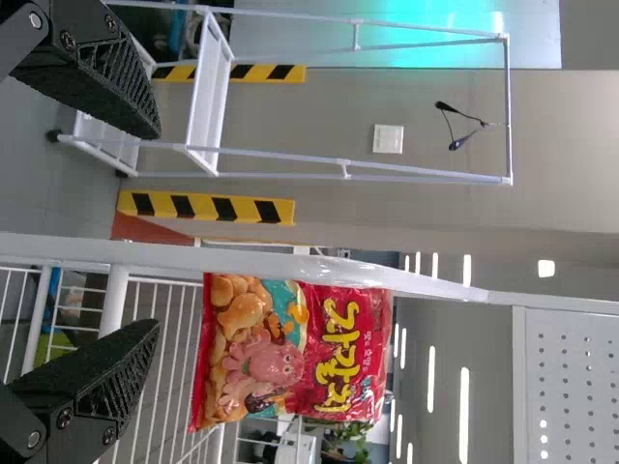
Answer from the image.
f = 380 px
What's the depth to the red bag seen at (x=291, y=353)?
38.1 centimeters

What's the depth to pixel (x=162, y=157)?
167.6 centimeters

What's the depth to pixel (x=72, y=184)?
138.4 centimeters

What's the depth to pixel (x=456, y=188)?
149.1 centimeters

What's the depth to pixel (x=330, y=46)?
173.5 centimeters

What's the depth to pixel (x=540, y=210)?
143.1 centimeters

